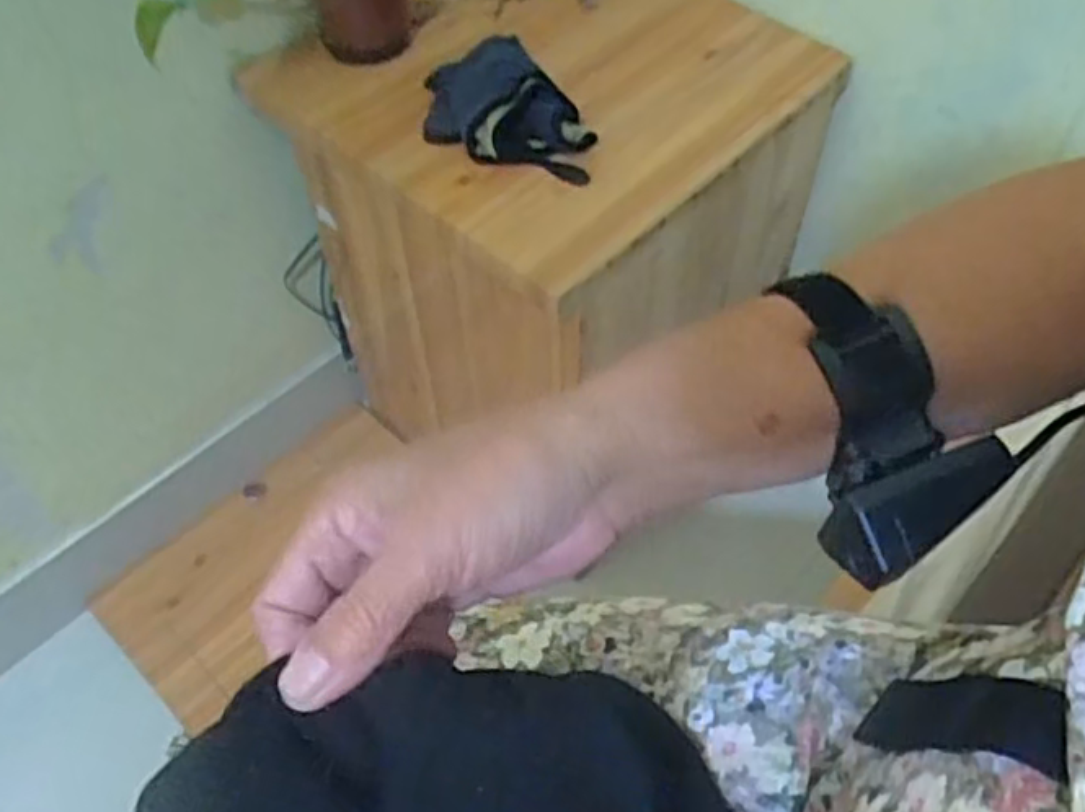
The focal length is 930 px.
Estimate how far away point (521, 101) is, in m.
0.763
